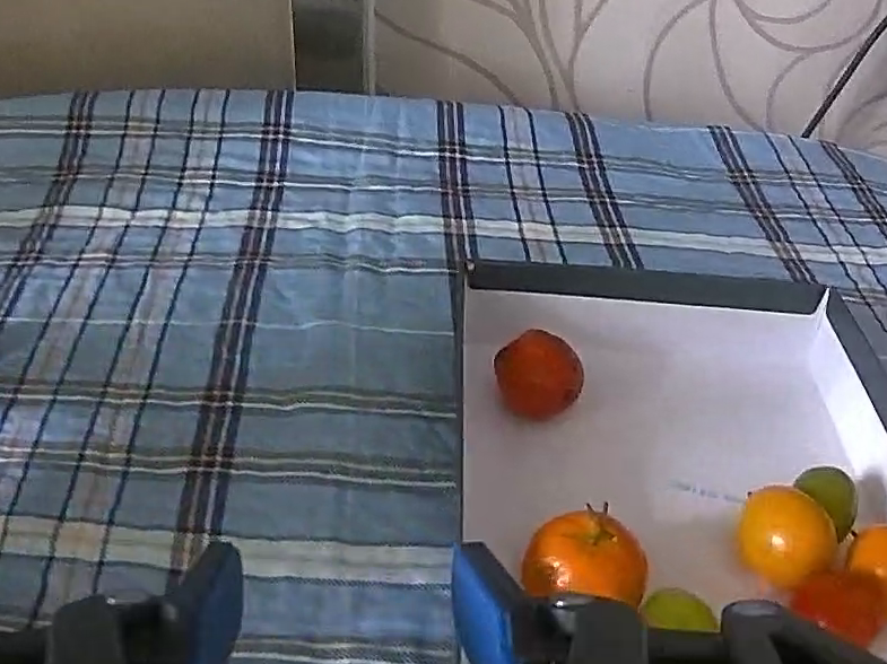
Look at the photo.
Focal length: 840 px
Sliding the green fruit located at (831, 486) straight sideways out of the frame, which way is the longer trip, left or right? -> left
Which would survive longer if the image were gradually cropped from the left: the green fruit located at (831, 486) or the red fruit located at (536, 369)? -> the green fruit
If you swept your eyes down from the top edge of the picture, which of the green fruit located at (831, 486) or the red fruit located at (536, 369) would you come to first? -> the red fruit
